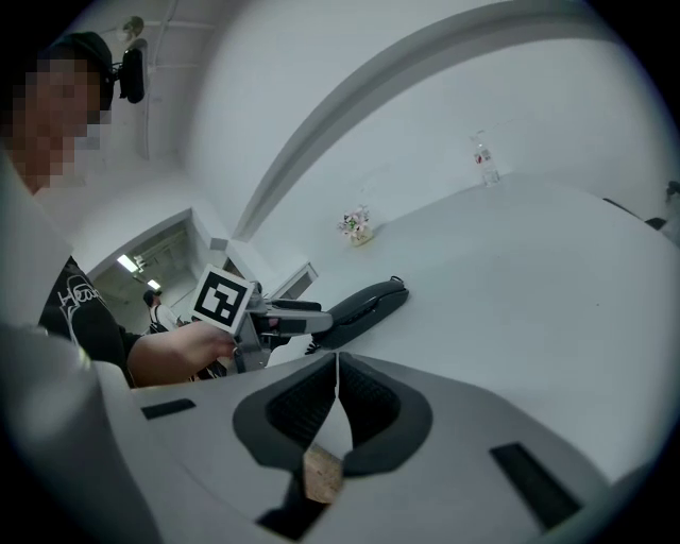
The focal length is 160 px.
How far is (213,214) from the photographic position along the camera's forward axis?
1.551 metres

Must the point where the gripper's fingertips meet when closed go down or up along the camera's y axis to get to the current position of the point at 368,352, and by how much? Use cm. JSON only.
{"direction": "down", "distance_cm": 7.1}

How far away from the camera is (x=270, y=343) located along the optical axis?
0.716ft

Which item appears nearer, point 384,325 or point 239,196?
point 384,325

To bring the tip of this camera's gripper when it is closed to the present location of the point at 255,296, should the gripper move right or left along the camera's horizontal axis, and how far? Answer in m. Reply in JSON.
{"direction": "left", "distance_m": 0.112}

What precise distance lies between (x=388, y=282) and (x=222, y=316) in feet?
0.877

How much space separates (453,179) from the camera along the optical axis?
617 mm

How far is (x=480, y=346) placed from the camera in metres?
0.135

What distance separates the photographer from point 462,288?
0.719ft

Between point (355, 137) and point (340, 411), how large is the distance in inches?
41.92

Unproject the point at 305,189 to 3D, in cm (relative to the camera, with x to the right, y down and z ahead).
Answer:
(-24.5, -59.3, 104.5)

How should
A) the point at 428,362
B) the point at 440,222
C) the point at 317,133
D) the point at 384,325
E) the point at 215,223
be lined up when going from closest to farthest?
the point at 428,362, the point at 384,325, the point at 440,222, the point at 317,133, the point at 215,223

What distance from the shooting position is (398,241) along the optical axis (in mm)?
553

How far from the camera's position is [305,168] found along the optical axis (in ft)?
3.109

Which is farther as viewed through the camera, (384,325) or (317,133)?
(317,133)

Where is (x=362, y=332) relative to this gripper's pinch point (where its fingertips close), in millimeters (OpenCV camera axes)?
(47, 51, 165)

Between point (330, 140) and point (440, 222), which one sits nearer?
point (440, 222)

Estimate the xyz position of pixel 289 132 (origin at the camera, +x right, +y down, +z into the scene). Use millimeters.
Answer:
(-280, -783, 697)

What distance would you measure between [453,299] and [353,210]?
66.5 cm

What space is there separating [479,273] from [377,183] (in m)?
0.786

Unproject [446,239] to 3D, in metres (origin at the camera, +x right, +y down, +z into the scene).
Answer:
(0.277, -0.088, 0.367)

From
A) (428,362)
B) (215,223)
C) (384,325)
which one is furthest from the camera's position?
(215,223)

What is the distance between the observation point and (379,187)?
826mm

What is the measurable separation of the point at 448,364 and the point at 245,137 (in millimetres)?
1463

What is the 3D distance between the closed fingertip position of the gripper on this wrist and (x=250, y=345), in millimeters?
133

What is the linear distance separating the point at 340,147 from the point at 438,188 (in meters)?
0.581

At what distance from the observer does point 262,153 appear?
2.772 ft
